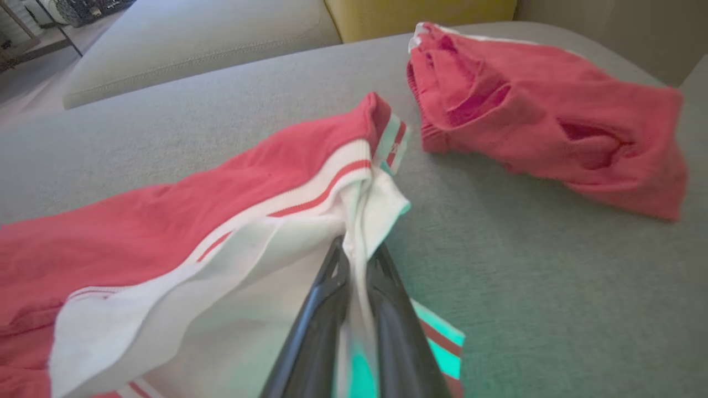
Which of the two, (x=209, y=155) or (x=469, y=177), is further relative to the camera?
(x=209, y=155)

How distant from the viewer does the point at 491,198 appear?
170 millimetres

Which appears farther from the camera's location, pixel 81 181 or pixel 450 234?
pixel 81 181

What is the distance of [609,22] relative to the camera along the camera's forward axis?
350mm

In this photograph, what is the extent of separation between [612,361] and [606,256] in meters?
0.06

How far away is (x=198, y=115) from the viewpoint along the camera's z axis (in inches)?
9.99

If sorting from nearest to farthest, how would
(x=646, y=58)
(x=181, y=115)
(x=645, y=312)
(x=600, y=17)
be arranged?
(x=645, y=312), (x=181, y=115), (x=600, y=17), (x=646, y=58)

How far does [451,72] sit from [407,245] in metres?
0.10

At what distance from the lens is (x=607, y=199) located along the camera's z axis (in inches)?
5.42

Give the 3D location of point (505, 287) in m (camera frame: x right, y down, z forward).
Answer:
(0.079, 0.035, 0.141)

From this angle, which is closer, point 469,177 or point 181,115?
point 469,177

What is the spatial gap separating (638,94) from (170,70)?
2.040 ft

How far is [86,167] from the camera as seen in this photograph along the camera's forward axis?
22.8 cm

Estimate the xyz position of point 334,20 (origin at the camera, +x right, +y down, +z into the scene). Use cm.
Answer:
(-4.0, -40.5, 54.2)

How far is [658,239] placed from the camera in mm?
146

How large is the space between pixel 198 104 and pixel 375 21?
1.115 ft

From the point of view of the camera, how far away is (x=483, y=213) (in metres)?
0.17

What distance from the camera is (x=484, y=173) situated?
18.0 centimetres

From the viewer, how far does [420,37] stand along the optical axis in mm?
199

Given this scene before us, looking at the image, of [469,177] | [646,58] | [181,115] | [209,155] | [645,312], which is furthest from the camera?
[646,58]

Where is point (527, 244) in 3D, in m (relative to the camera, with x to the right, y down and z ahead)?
(0.097, 0.013, 0.152)

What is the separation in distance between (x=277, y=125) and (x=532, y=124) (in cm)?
18.5
